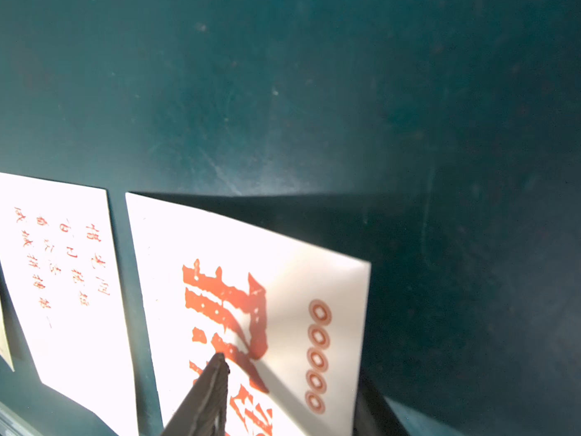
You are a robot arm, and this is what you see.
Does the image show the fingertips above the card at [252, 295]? no
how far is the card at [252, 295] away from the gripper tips 29 mm
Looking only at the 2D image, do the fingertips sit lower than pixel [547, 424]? no
